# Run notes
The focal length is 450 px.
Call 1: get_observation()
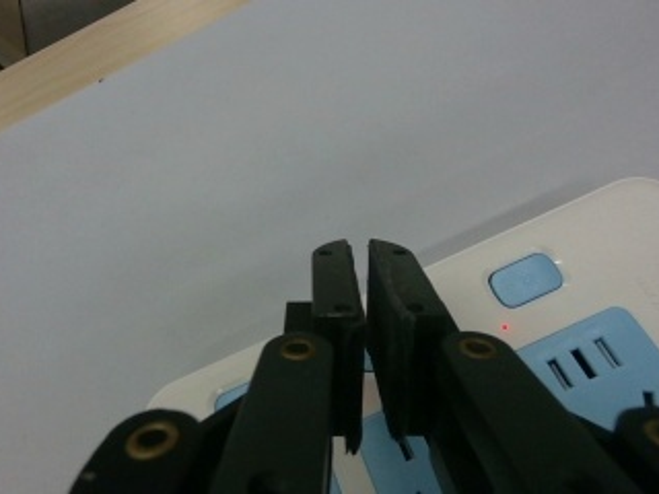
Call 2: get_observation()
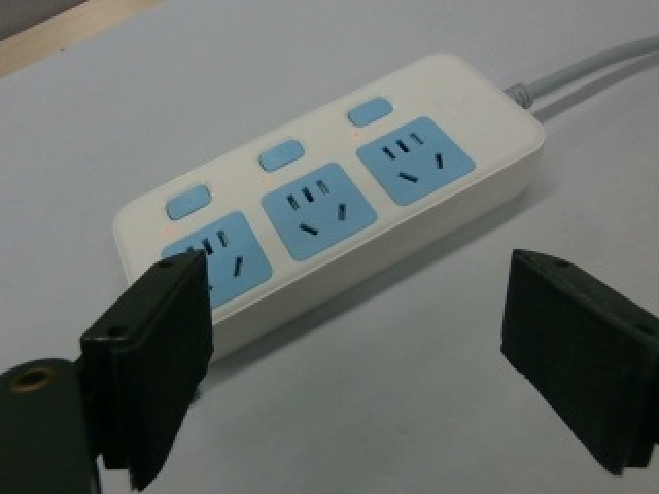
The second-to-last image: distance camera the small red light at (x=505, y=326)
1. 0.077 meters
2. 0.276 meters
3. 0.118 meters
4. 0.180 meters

3

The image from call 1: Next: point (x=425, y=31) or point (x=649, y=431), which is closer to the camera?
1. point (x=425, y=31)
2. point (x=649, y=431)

2

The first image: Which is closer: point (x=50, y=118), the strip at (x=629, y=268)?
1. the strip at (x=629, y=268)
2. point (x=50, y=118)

1

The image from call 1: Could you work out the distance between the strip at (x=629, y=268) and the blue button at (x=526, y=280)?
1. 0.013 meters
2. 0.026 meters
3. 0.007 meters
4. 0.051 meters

2

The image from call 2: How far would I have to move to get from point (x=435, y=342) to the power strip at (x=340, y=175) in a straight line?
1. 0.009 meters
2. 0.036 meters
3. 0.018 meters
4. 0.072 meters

4

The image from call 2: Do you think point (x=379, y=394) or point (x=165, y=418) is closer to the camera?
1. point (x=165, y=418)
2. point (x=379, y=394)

1

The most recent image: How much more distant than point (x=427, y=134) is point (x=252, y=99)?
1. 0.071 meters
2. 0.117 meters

1

